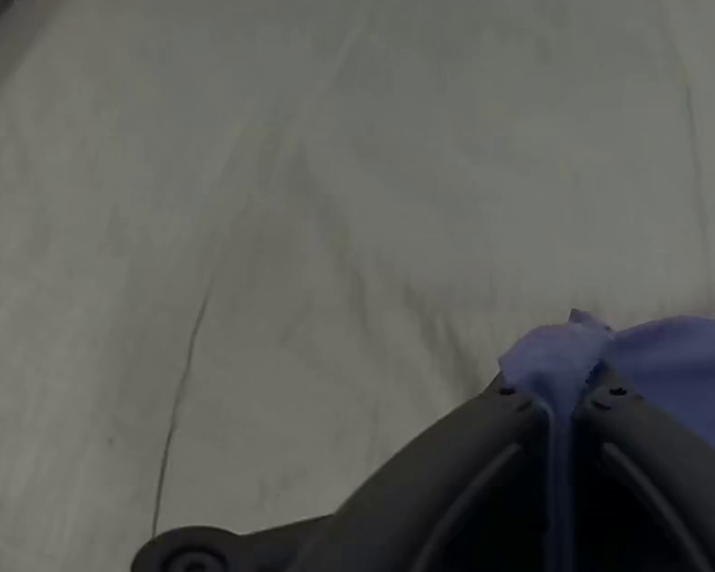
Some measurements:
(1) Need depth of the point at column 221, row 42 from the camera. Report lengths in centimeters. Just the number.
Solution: 42.8
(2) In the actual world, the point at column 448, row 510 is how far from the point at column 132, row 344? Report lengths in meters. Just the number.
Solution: 0.271
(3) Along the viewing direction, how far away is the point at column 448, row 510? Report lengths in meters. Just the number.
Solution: 0.070
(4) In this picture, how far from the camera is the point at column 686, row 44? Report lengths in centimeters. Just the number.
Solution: 31.9
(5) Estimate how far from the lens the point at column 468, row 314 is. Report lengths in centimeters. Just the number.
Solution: 26.3
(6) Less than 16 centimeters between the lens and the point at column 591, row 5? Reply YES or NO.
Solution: NO
